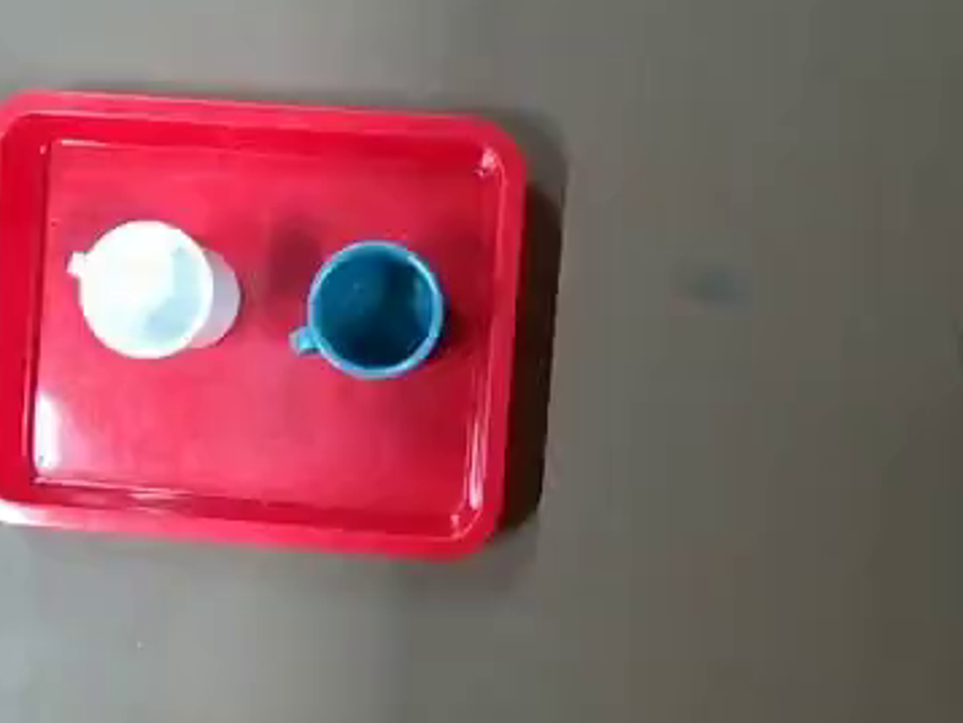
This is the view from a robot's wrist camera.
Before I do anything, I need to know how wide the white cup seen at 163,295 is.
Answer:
Approximately 8.4cm.
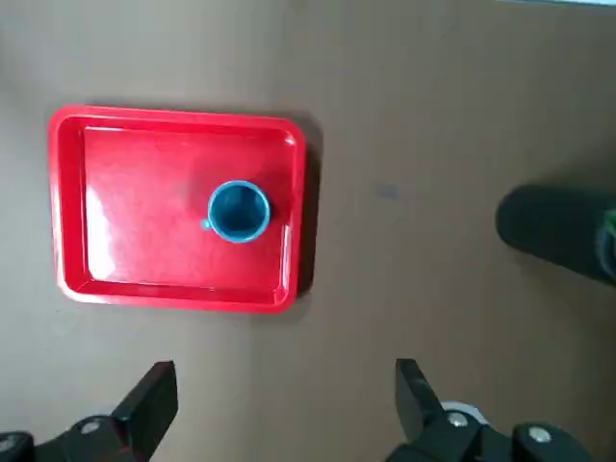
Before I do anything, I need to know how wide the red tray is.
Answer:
Approximately 32.9cm.
